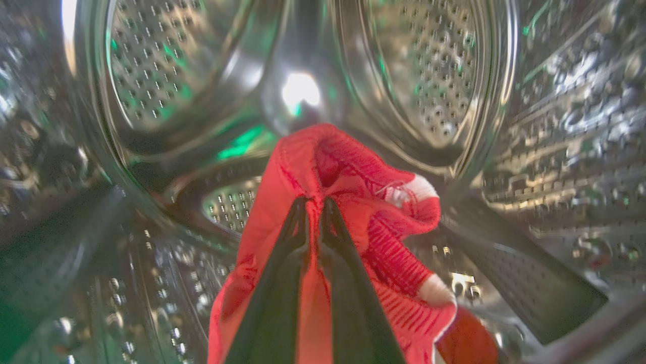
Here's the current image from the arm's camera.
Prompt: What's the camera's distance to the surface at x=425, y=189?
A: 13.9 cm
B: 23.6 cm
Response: A

